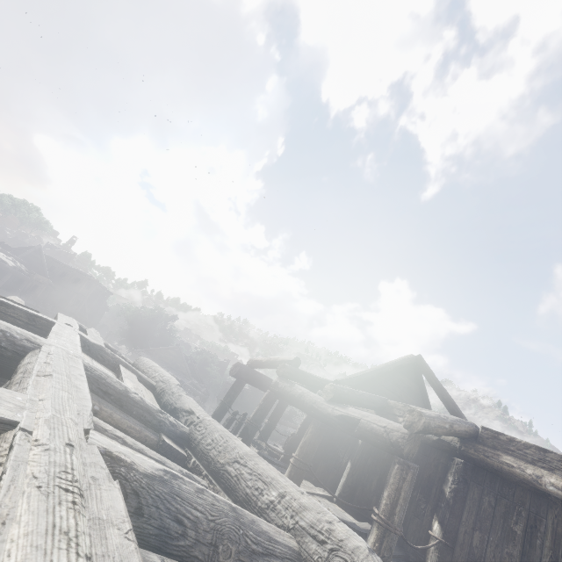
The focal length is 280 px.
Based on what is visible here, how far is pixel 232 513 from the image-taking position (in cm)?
181

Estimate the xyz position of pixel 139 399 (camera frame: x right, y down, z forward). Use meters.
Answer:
(-1.78, 1.49, 3.52)

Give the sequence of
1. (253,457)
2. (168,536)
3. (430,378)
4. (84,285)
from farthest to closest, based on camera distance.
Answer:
(84,285), (430,378), (253,457), (168,536)

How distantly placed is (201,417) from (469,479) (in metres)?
5.94

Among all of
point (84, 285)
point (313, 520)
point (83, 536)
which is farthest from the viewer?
point (84, 285)

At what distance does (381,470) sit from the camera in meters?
7.25

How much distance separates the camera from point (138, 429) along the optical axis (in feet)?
10.7

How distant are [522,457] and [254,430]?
6323mm

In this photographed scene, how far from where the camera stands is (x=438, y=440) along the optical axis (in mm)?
6691

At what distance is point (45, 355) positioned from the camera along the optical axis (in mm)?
2510

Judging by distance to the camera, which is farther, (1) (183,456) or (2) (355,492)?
(2) (355,492)

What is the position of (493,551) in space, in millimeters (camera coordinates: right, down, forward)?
(3919, 4986, 5172)

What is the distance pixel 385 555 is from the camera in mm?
4512

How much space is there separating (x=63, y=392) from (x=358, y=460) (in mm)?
8055

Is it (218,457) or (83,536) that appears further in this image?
(218,457)

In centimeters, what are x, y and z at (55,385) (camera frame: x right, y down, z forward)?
(-146, 67, 182)

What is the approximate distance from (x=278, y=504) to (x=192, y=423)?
1.96m

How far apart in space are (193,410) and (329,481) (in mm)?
5984

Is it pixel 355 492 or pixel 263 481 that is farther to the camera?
pixel 355 492

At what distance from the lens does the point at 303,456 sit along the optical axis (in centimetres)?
655

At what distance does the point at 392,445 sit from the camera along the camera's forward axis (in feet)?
17.3

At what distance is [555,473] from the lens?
5.25 m

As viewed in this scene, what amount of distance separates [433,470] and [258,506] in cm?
593
